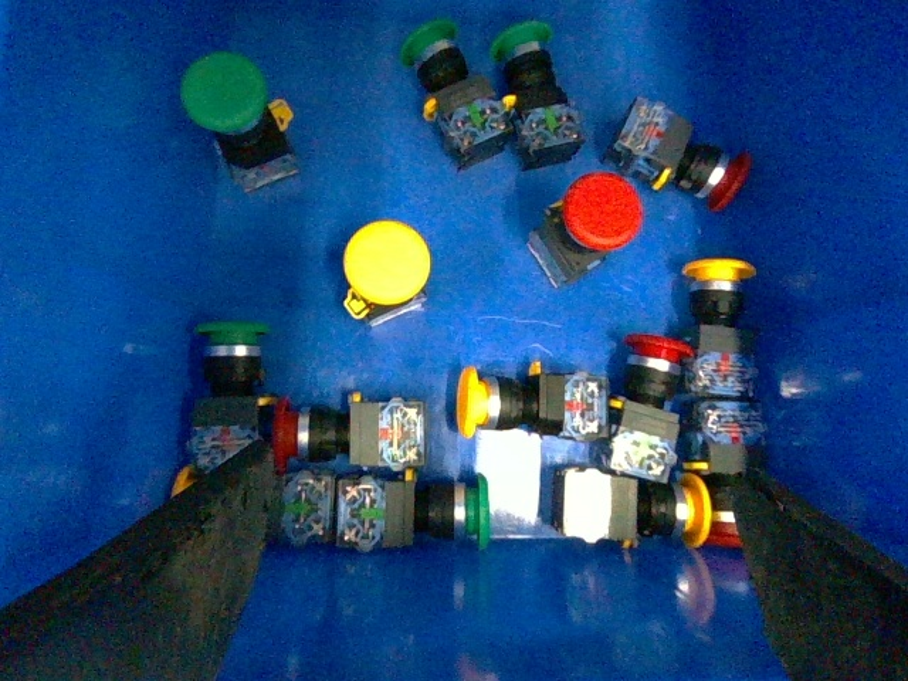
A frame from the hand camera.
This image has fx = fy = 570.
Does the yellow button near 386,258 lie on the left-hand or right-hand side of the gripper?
Left.

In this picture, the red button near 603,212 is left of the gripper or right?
Right.

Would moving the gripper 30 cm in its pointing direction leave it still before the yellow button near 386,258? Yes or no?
No.

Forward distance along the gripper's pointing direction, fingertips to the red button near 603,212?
Roughly 18.0 cm.

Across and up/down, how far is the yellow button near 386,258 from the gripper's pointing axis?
Left 3.8 cm; down 2.2 cm.

